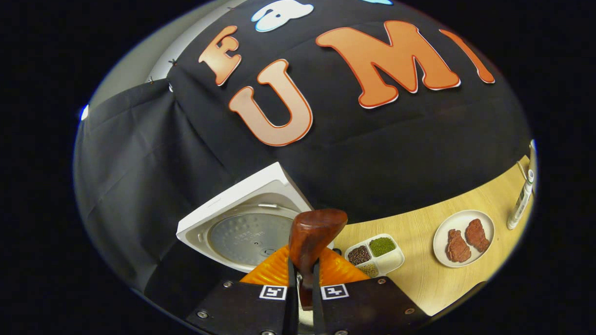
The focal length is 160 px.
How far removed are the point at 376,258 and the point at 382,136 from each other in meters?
0.40

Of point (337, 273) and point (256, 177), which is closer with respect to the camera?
point (337, 273)

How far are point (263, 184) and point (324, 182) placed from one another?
0.42m

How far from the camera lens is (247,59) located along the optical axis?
410 mm

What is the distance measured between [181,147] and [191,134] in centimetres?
8.7

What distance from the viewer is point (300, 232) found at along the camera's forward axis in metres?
0.08

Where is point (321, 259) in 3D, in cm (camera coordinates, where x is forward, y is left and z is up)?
(10.2, -1.8, -8.2)

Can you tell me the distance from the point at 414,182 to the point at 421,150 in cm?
13.4

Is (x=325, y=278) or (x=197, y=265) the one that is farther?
(x=197, y=265)

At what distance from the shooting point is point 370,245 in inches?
15.10

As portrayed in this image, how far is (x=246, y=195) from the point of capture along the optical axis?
6.62 inches

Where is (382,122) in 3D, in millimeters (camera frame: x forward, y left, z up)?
(379, -236, 148)

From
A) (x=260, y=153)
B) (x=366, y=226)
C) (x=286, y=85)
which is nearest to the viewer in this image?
(x=286, y=85)

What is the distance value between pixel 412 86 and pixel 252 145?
61.2 cm

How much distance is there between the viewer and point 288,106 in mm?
466

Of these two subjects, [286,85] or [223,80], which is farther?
[223,80]

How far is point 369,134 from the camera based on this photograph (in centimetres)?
41.3

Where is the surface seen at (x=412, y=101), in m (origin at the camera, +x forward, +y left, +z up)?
(0.307, -0.315, 0.213)

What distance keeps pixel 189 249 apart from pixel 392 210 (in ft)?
3.25

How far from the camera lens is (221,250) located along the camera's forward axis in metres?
0.22

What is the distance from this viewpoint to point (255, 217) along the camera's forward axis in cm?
19.5

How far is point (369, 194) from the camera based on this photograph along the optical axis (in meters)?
0.52

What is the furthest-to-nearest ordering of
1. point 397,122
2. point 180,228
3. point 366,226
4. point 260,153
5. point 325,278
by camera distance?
point 260,153
point 366,226
point 397,122
point 180,228
point 325,278
